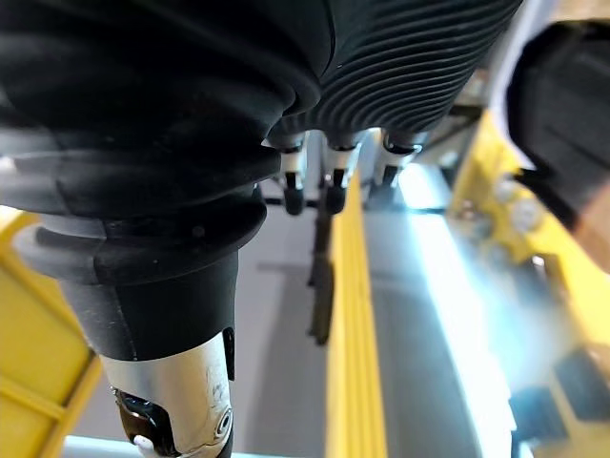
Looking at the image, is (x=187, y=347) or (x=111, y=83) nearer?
(x=111, y=83)

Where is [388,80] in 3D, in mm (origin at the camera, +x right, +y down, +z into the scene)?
(25, -44, 80)

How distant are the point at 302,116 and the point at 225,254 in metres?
0.054

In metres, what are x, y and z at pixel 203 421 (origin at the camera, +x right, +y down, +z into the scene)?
(-0.029, 0.055, 0.088)

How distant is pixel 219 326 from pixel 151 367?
0.020 metres

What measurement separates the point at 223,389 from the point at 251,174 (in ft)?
0.232

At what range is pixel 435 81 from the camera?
0.081 metres

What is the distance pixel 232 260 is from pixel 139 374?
0.128ft

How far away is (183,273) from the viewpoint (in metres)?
0.064

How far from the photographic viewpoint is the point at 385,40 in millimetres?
68

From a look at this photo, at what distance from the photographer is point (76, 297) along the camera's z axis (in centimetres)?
6.5

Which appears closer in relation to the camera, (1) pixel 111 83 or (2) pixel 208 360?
(1) pixel 111 83

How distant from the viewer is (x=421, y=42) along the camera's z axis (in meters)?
0.069

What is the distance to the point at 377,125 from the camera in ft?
0.327

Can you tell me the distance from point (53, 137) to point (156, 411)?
0.242 ft

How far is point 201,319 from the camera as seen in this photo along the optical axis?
0.077 meters

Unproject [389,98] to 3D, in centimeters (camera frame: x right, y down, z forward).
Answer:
(2.7, -4.2, 8.6)

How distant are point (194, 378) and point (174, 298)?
28mm

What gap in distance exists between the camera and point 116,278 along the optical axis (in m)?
0.058

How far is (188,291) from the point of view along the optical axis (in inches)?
2.79

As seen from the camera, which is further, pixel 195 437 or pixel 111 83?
pixel 195 437
